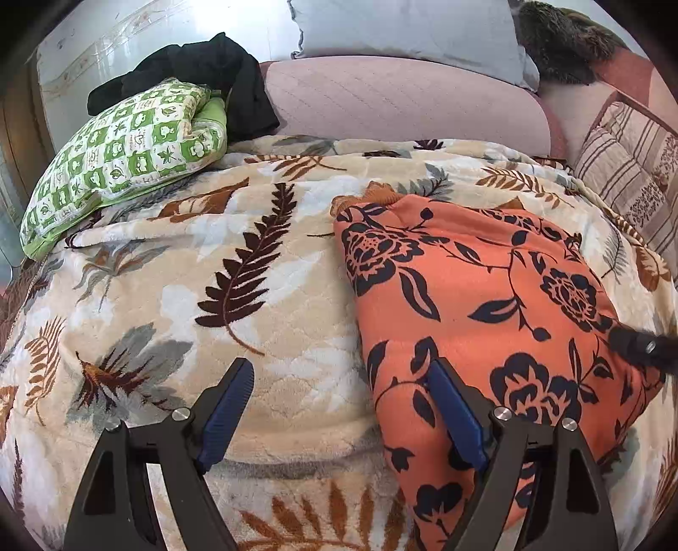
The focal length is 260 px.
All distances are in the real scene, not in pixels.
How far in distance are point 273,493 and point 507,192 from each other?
44.8 centimetres

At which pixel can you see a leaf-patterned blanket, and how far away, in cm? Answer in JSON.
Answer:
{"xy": [237, 279], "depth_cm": 22.9}

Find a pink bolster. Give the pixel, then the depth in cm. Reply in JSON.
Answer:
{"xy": [403, 106], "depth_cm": 37.5}

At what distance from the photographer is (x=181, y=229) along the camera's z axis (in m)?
0.26

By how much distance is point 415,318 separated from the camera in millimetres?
136

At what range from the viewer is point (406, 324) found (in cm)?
13.6

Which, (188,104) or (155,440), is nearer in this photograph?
(155,440)

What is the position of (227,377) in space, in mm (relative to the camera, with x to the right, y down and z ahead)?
(-44, 35, 95)

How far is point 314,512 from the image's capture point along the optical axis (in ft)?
0.35

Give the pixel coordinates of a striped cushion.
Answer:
(631, 169)

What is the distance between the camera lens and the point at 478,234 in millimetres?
206

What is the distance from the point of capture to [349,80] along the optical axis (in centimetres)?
35.8

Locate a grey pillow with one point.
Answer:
(406, 30)

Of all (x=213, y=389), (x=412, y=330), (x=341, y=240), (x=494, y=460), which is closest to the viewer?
(x=494, y=460)

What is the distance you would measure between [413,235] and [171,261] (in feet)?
0.82

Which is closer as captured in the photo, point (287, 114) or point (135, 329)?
point (135, 329)

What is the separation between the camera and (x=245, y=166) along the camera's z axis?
1.221 ft

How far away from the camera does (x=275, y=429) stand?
143 mm

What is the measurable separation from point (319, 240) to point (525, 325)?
20.0 cm

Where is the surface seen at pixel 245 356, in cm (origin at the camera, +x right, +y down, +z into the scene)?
(-6.8, 4.8, 17.8)

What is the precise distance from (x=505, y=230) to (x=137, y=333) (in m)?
0.35
